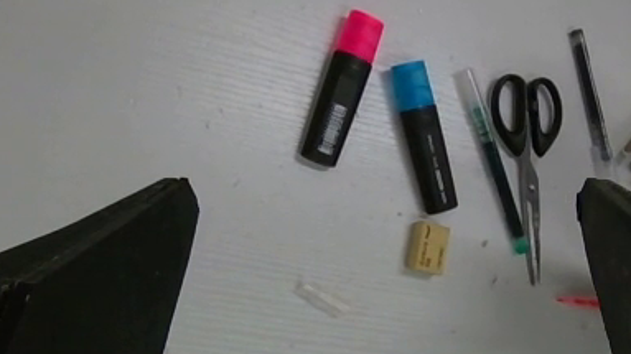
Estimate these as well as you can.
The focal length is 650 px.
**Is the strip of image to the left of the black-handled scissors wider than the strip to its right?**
Yes

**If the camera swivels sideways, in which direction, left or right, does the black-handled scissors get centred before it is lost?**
Right

